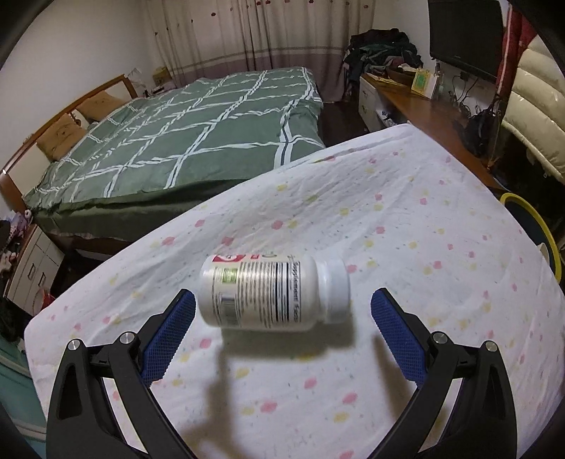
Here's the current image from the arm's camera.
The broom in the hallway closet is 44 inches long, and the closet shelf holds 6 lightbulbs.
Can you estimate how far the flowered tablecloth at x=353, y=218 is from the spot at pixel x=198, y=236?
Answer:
13.1 centimetres
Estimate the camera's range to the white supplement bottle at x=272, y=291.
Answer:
10.6 centimetres
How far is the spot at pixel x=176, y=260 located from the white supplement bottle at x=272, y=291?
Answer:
9.2 centimetres
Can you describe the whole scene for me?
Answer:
A white bottle lies on its side on a pale surface dotted with small pink and yellow shapes, with black and blue-grey gripper jaws on either side of it. Behind it is a bed with a green and white cover, and curtains hang at the back of the room. A wooden desk with a dark screen above it stands on the right.
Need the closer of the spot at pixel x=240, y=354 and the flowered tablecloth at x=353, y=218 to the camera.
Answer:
the spot at pixel x=240, y=354
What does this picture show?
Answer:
A robot gripper's two dark jaws are positioned around a white bottle lying on its side on a patterned white surface in a bedroom.
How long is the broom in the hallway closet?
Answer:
The broom is 44 inches long.
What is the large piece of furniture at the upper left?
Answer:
A bed with a green cover
